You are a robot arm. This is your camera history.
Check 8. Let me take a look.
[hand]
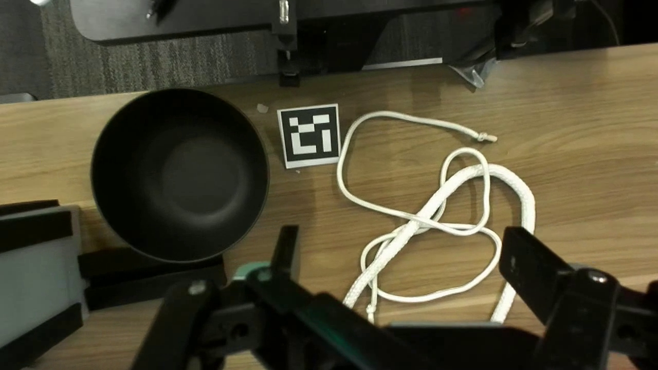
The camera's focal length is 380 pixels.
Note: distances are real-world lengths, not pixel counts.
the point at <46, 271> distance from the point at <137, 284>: 3.5 in
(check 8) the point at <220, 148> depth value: 17.0 in
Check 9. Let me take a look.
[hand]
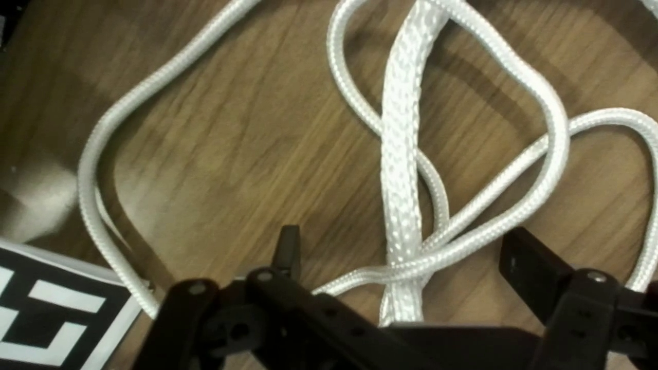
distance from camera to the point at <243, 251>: 6.7 in
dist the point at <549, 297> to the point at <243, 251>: 4.8 in
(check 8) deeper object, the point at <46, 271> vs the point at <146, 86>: the point at <146, 86>
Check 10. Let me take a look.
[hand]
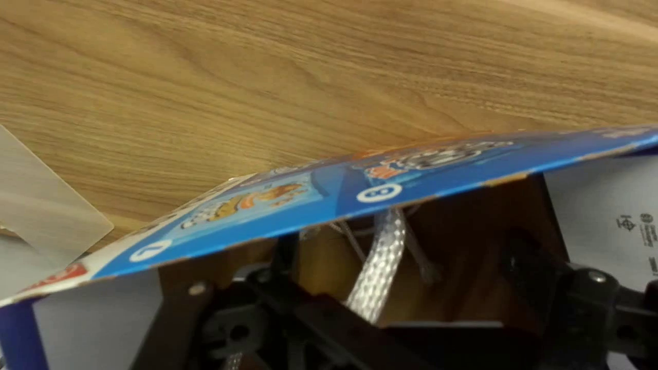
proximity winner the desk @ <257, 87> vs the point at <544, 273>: the point at <544, 273>
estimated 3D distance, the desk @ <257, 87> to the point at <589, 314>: 10.8 in
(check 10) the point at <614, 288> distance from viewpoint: 4.3 in
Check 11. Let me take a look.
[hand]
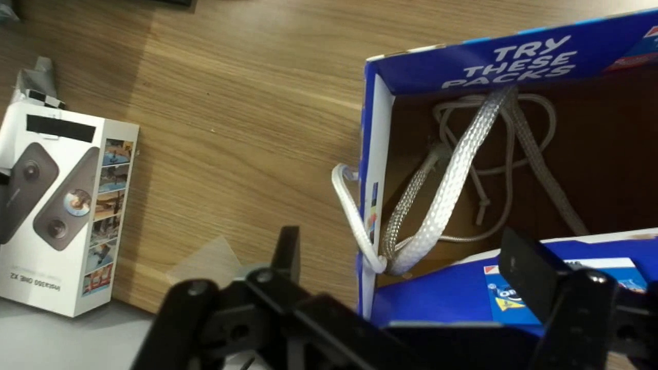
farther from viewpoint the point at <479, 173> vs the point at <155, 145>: the point at <155, 145>
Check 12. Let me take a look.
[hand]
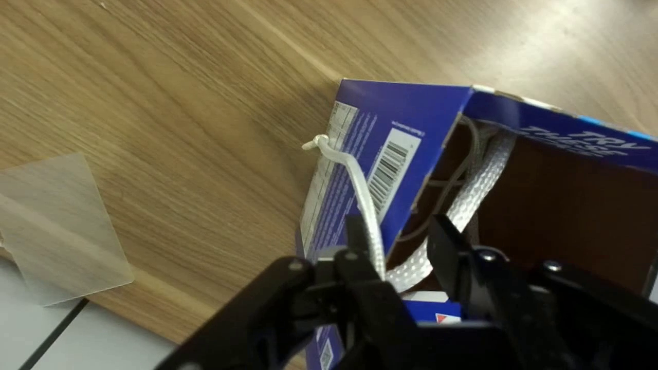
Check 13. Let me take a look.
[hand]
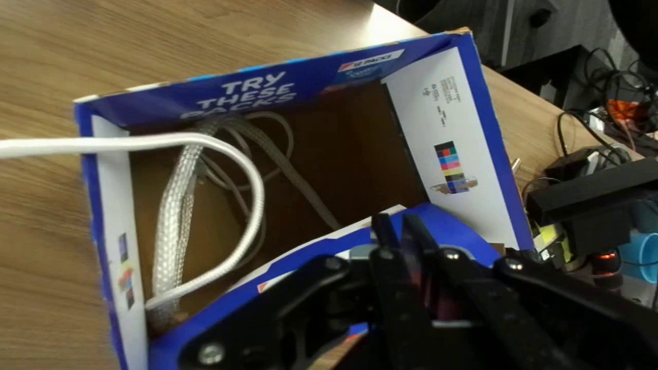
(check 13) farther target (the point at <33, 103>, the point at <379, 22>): the point at <379, 22>
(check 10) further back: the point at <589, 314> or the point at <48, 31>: the point at <48, 31>
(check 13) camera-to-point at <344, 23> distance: 18.2 in
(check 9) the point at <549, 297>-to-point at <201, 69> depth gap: 1.0 in
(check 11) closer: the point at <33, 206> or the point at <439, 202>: the point at <439, 202>
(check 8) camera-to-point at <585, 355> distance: 3.0 in
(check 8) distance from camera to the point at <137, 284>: 17.0 in
